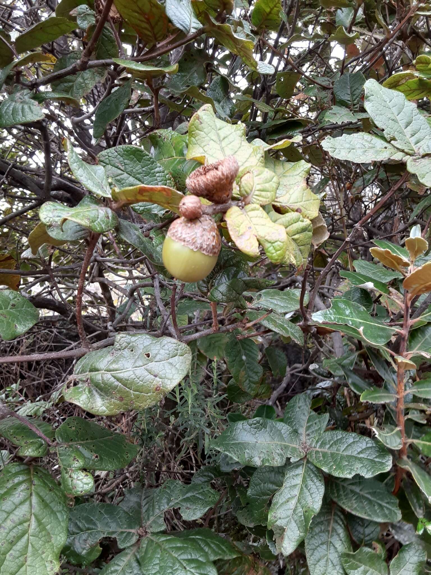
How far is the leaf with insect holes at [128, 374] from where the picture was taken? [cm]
19.8 cm.
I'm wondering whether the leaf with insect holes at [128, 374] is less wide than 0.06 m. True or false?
True.
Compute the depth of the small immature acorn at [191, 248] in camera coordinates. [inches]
6.1 in.
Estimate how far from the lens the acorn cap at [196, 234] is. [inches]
6.1 in.
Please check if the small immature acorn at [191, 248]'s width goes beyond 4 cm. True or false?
False.
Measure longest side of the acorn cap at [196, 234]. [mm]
18 mm.
